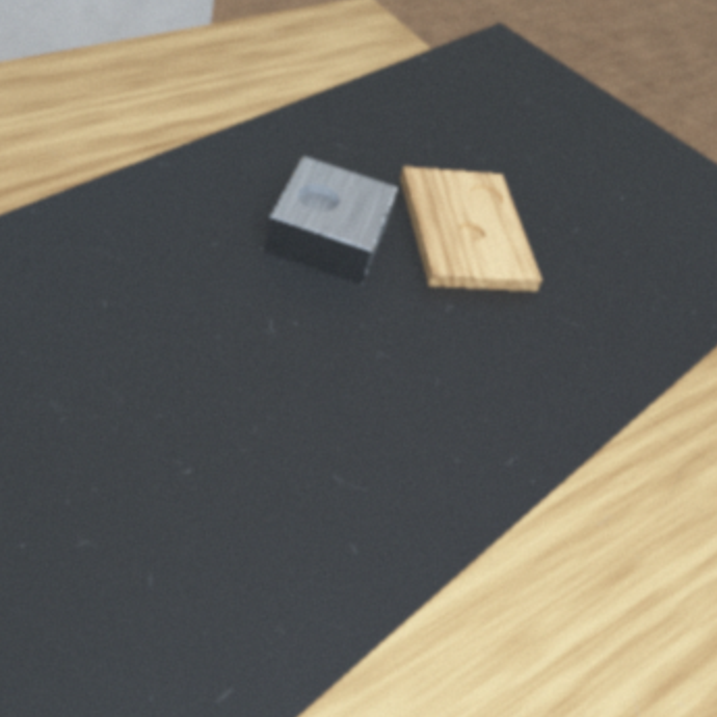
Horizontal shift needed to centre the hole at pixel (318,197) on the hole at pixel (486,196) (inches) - 5.3 inches
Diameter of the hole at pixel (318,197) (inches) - 1.1 inches
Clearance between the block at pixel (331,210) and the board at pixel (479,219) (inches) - 0.7 inches
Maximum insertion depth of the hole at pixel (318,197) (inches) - 0.3 inches
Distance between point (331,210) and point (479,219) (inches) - 4.5 inches
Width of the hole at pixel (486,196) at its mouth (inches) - 1.0 inches
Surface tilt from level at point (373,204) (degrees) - 0 degrees
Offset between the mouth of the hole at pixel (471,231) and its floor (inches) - 0.2 inches
